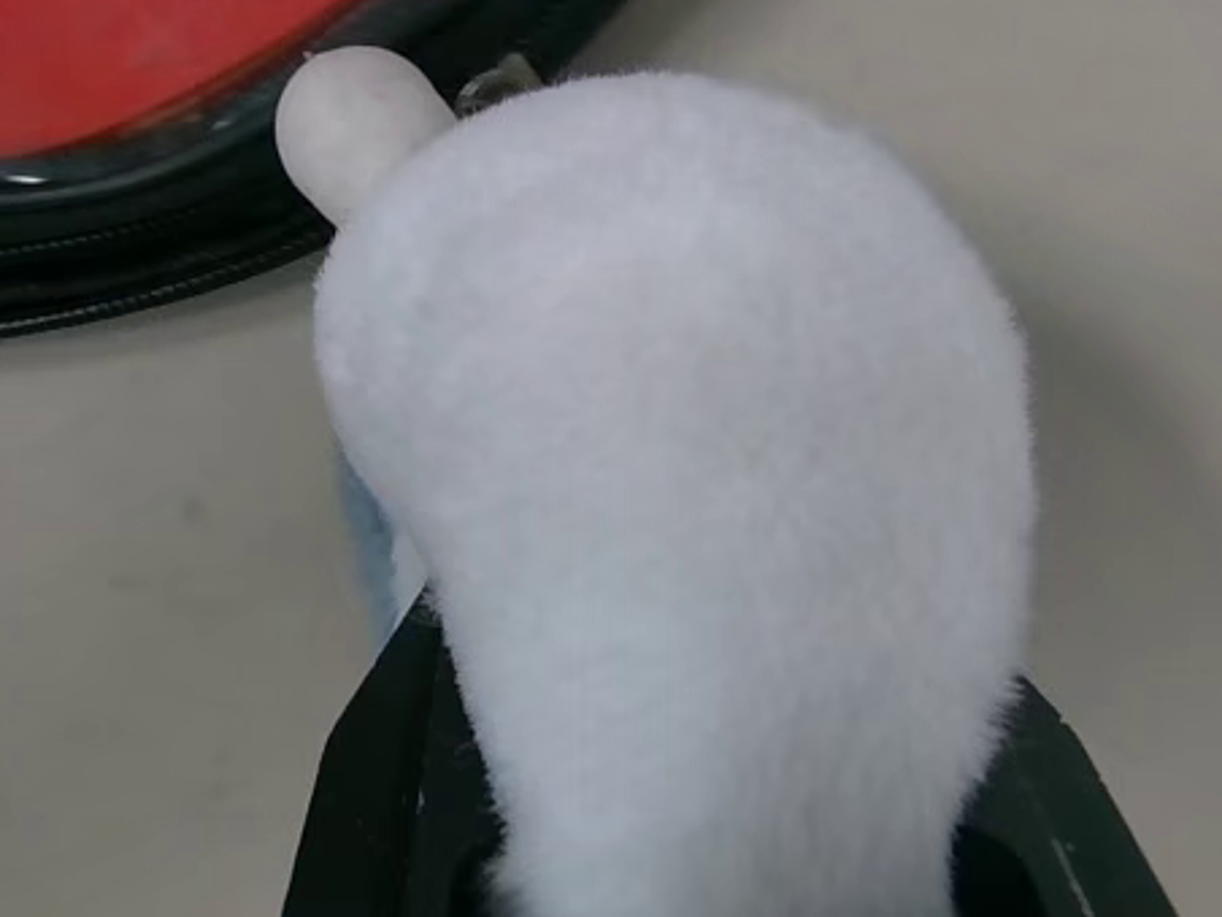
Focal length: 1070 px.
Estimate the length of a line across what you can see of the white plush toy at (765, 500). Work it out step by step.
Real size ≈ 3.9 cm
Edges: (430, 602), (1027, 421)
Apparent size = √((1027 − 430)² + (602 − 421)²) = 624 px
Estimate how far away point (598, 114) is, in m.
0.068
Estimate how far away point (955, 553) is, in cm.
6.1
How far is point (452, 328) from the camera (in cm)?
6.5
